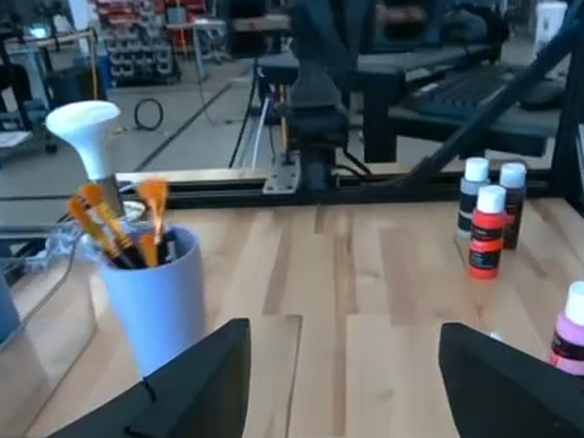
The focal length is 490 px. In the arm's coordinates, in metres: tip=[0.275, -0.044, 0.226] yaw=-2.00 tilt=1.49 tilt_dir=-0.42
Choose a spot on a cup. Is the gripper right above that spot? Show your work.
Cup: pixel (151, 288)
Where the gripper would land: below the picture
Gap right in the picture ≈ -0.121 m
Gap up in the picture ≈ 0.213 m
Picture right, in the arm's axes = (cos(yaw), sin(yaw)) = (cos(-2.00), sin(-2.00)) = (-0.416, -0.909)
Picture up, in the arm's axes = (-sin(yaw), cos(yaw)) = (0.909, -0.416)
Move = gap right × picture right + gap up × picture up = -0.121 × (-0.416, -0.909) + 0.213 × (0.909, -0.416) = (0.244, 0.021) m
Goal = tip + move = (0.275, -0.044) + (0.244, 0.021) = (0.519, -0.023) m
Length of the move = √(0.244² + 0.021²) = 0.245 m
Lined up (within 0.02 m)? 0.245 ≥ 0.02, so no
